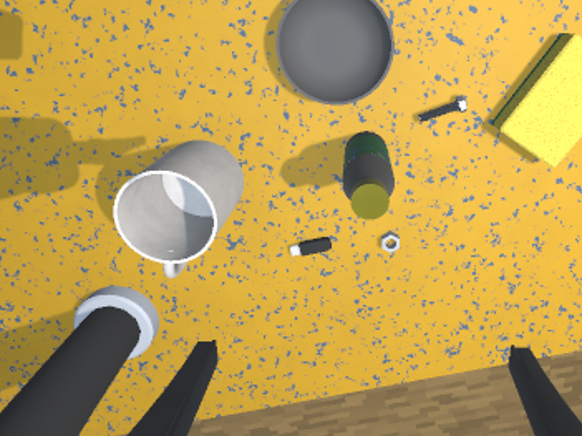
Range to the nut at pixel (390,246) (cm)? 49.7 cm
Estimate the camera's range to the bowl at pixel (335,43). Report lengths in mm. 411 mm
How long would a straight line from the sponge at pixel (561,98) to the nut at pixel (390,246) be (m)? 0.235 m
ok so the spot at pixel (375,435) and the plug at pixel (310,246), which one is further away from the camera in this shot the spot at pixel (375,435)
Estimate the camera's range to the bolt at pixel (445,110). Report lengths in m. 0.415 m
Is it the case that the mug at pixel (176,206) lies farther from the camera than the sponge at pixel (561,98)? yep
